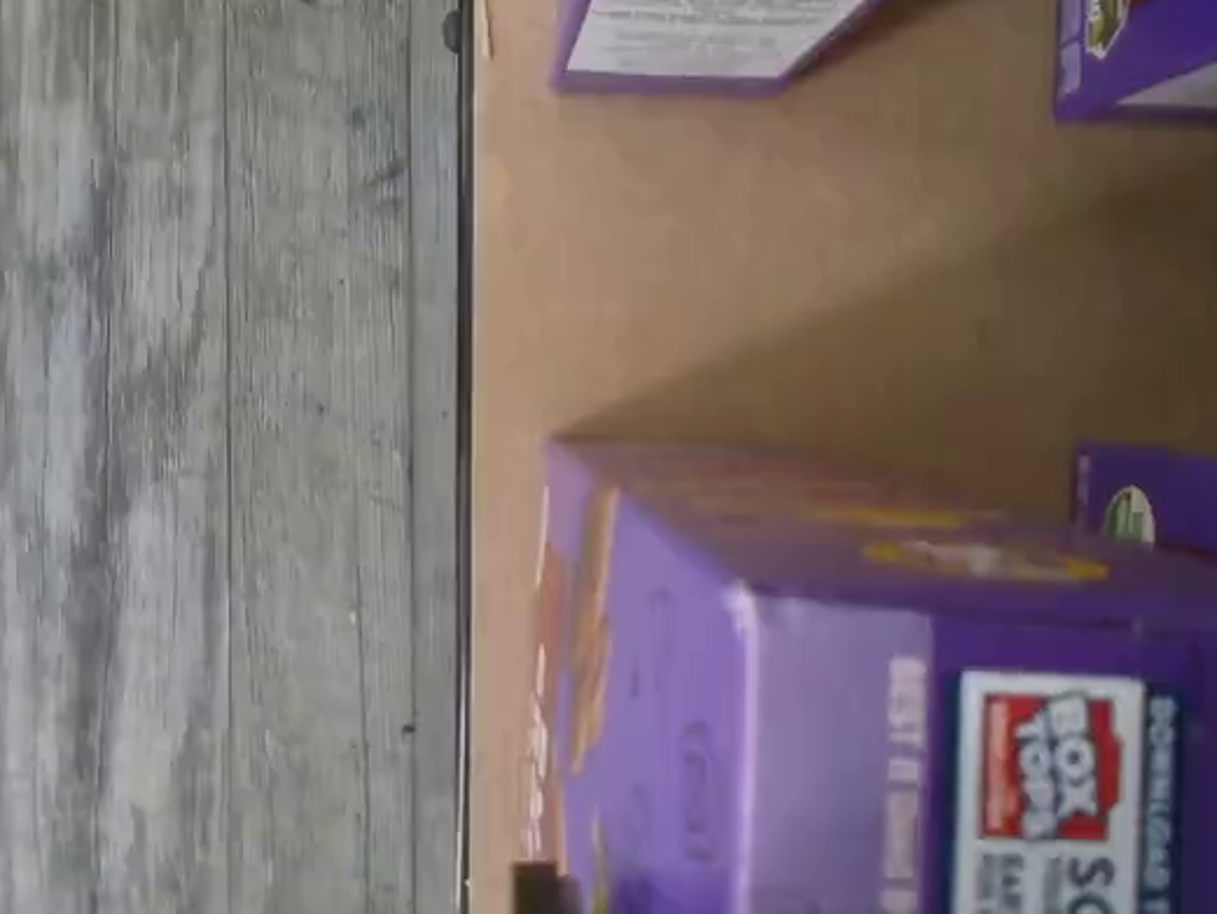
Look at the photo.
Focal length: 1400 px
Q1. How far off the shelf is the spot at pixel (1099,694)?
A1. 20.0 cm

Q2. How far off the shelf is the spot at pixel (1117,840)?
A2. 20.0 cm

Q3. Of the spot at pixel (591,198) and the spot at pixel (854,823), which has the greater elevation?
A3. The spot at pixel (854,823)

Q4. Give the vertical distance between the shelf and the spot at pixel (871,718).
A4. 20.1 cm

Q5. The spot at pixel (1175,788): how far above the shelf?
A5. 20.0 cm

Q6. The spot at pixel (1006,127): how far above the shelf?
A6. 0.0 cm

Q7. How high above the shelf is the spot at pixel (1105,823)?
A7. 20.0 cm

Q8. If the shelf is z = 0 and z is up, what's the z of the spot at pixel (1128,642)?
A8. 20.0 cm

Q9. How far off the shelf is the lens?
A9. 29.7 cm

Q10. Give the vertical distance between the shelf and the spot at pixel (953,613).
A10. 20.0 cm

